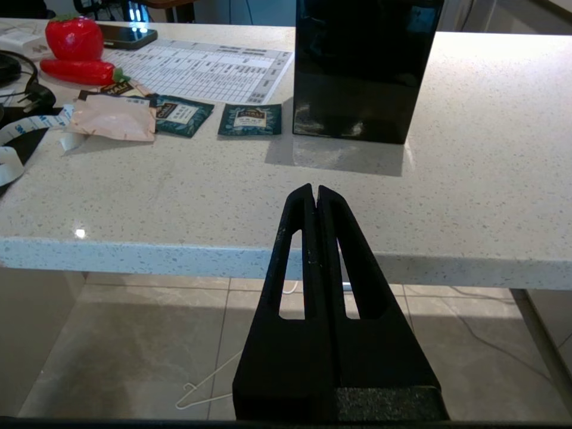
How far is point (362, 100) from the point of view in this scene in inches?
16.98

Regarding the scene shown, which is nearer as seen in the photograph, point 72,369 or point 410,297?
point 72,369

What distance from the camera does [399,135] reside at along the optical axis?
45.5cm

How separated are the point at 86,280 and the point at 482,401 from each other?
1.409 metres

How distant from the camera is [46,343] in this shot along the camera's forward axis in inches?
48.41

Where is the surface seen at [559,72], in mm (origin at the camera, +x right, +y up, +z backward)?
(447, 232, -634)

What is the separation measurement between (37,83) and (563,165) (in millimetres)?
679

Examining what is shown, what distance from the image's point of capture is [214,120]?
49.9 cm

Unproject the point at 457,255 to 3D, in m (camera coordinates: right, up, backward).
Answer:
(0.146, -0.035, -0.331)

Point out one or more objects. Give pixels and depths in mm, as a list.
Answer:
- red plastic strawberry [73,38]: 578 mm
- speckled white stone bench [466,196]: 394 mm
- pale pink pouch [111,116]: 451 mm

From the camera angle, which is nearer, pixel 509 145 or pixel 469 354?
pixel 509 145

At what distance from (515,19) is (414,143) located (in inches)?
51.50

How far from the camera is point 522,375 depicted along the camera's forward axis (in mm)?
1191

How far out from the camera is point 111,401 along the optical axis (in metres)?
1.147

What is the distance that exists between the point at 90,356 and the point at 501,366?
1.317 meters

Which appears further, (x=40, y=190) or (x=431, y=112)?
(x=431, y=112)

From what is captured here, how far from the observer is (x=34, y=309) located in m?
1.183

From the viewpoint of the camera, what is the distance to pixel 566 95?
57.1 centimetres
